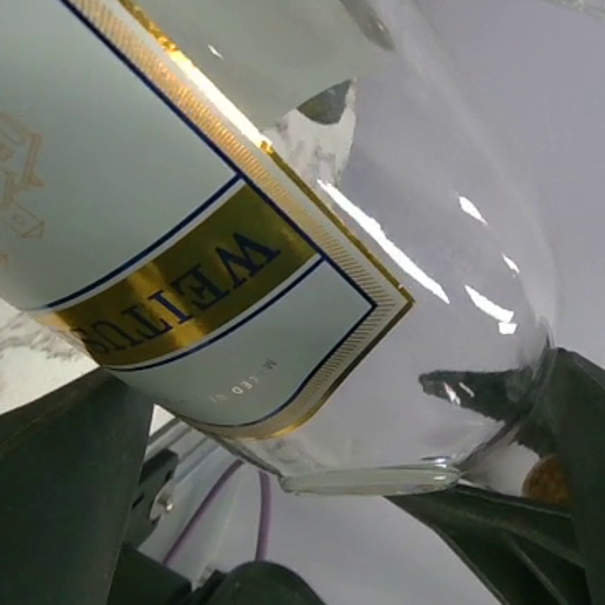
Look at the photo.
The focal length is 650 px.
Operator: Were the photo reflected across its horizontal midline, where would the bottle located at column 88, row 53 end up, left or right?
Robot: left
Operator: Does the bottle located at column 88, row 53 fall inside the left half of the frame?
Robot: yes
